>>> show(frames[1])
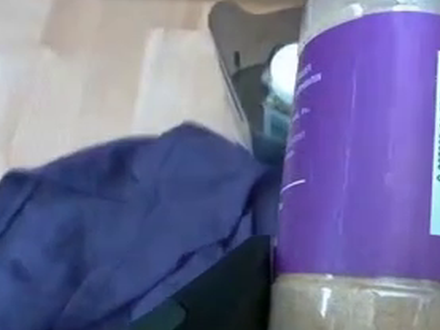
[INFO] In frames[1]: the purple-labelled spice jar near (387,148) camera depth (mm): 83
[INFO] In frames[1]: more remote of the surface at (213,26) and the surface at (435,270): surface at (213,26)
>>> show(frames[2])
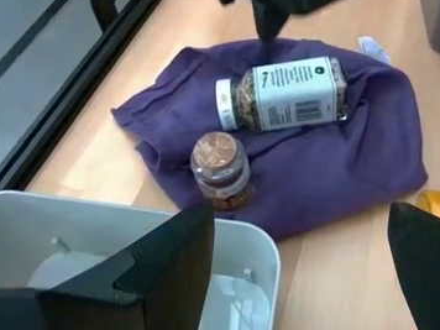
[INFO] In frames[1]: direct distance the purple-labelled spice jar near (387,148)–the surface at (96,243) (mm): 343
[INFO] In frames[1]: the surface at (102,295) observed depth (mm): 373
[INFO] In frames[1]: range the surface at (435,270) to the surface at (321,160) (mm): 27
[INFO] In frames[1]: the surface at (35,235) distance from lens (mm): 403
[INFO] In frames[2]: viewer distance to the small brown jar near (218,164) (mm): 276
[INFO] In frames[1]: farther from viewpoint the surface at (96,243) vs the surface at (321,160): surface at (96,243)
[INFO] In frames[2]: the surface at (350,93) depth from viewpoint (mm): 340
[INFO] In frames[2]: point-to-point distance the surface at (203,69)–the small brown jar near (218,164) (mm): 149
